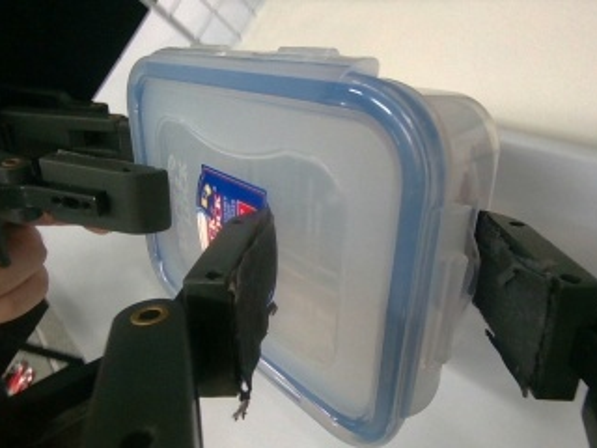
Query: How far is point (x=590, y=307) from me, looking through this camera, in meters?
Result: approximately 0.064 m
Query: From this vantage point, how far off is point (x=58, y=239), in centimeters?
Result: approximately 43.6 cm
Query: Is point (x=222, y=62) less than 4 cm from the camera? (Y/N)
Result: N
